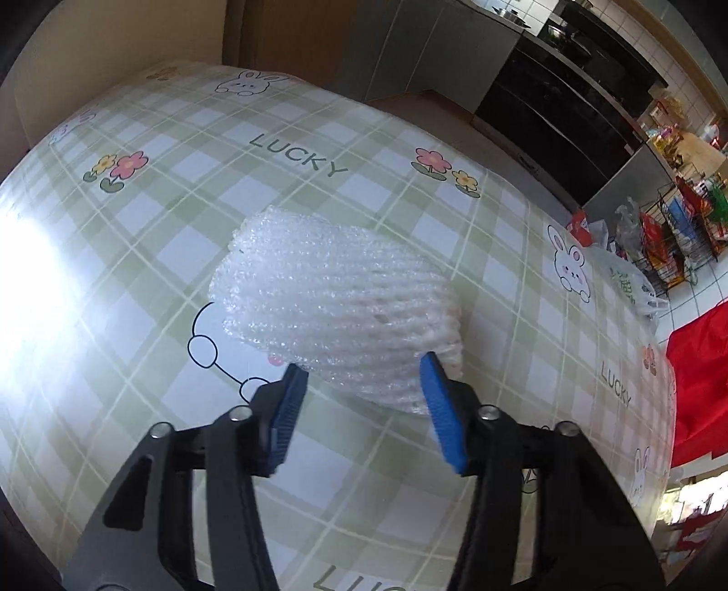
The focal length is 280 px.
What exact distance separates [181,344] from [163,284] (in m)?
0.040

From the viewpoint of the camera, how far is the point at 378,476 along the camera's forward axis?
0.123 m

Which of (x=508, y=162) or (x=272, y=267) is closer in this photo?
(x=272, y=267)

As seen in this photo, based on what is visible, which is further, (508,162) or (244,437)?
(508,162)

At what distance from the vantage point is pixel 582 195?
4.222ft

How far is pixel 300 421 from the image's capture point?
12.7 centimetres

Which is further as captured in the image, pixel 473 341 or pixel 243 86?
pixel 243 86

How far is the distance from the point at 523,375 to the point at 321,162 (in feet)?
0.761

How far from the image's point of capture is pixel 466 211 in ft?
0.780

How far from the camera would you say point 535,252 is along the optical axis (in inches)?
9.66

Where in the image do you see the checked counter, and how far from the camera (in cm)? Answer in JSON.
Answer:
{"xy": [364, 137], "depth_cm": 25.1}

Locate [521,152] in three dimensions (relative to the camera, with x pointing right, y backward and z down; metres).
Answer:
(0.985, -1.405, -0.876)

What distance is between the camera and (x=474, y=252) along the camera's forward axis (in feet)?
0.704

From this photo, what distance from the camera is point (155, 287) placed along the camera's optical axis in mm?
133

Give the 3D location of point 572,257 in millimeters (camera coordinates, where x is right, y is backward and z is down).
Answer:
(251, -270, -41)

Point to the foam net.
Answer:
(337, 309)

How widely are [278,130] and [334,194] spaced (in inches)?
3.97

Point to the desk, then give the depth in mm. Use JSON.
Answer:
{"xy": [182, 191], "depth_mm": 167}

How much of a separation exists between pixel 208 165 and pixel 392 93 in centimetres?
138.3

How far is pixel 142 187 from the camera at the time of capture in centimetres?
15.9
